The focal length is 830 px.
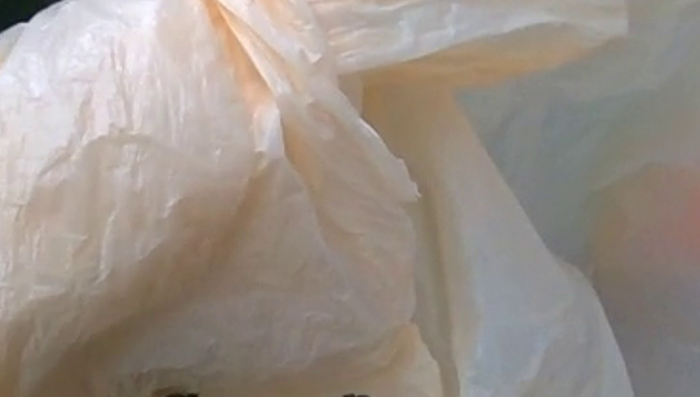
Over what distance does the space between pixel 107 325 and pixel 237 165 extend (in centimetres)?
2.7

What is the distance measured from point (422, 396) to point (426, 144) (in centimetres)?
4.3

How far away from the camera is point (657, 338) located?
0.266 m

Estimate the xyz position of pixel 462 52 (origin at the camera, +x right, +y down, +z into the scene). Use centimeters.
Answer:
(1.7, -2.2, 12.9)

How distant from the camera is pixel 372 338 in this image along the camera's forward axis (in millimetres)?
126

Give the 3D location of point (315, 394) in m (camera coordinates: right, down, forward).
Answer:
(-0.006, 0.032, 0.133)

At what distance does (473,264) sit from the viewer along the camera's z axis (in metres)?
0.145

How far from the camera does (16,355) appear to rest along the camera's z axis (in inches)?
3.87

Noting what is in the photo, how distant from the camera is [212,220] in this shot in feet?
0.345

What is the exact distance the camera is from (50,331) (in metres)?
0.099

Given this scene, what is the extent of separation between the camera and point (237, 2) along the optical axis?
0.108 metres

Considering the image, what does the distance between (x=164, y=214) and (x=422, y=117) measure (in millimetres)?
53

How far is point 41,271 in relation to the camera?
9.7 cm

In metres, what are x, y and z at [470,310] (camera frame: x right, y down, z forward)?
(0.020, 0.019, 0.144)

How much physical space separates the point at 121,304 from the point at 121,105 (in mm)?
25

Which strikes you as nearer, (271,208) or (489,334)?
(271,208)

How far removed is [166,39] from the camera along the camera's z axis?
105 mm

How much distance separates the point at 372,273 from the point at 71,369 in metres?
0.044

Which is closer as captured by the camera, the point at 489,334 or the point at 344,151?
the point at 344,151

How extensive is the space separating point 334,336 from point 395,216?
2.0cm

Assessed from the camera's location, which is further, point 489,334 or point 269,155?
point 489,334
